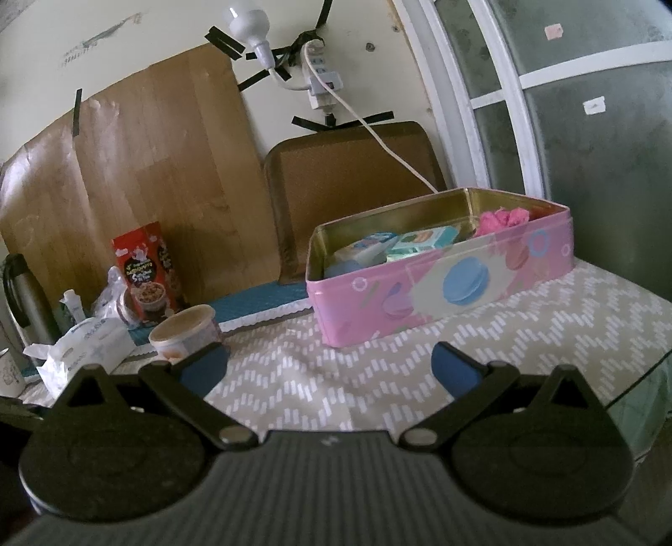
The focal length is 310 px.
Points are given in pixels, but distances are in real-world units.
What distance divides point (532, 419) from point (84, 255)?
77.7 centimetres

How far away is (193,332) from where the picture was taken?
11.18 inches

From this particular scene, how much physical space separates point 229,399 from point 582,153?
0.489 m

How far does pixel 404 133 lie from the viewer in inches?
22.24

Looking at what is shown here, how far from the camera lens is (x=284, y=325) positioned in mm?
355

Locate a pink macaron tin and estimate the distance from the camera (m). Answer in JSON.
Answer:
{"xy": [441, 290], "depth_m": 0.261}

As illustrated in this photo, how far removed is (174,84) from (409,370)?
0.636 m

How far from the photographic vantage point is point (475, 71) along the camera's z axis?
457mm

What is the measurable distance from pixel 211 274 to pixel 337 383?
0.456 m

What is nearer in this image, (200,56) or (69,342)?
(69,342)

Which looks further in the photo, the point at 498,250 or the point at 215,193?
the point at 215,193

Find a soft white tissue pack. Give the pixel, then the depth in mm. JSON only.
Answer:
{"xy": [84, 349], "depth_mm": 317}

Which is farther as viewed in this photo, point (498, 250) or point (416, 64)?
point (416, 64)

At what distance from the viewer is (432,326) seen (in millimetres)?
260

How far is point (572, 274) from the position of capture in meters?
0.254

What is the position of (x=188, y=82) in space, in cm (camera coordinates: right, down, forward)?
(-27.4, -37.3, 49.7)

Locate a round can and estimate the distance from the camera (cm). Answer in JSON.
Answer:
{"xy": [187, 332], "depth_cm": 28.1}

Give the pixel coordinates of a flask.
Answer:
(25, 294)

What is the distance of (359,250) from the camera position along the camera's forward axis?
437mm

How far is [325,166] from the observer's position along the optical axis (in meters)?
0.565

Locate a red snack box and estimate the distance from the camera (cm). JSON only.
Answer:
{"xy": [147, 273], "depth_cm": 48.6}

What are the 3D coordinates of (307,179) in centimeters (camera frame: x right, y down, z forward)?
(-3.8, -17.0, 56.9)
